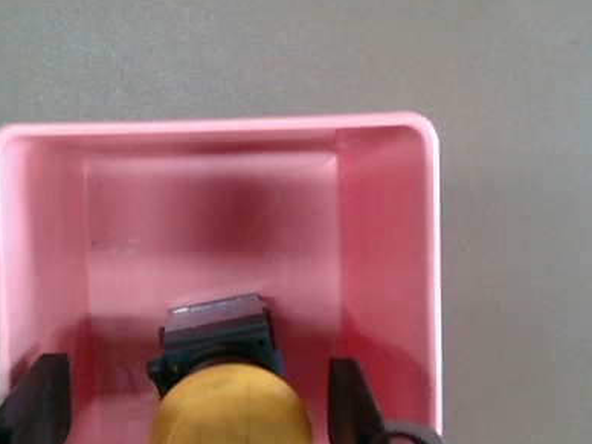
Query: Say how far point 327,275 is from the yellow button at 231,441. Measure in centimetres.
Result: 9.1 cm
Query: Say how far point 270,170 is from point 301,360. Measure in centimetres.
Result: 7.1 cm
Query: Say how far point 545,74 is from point 55,347. Measure in centimetres.
Result: 19.4 cm
Query: Say how far point 342,350 is from point 270,225. Measure in centimetres.
Result: 5.4 cm
Query: which one is more distant the yellow button at 231,441 or point 55,347
Result: Point 55,347
Query: What's the range from the camera to point 270,225, in centimetres?
Result: 21.3 cm
Query: How far into the scene is point 342,350, counting from the camera, in centimetres?
Result: 22.4 cm
Query: What's the range from the camera to point 270,170, in centimetres?
Result: 21.1 cm
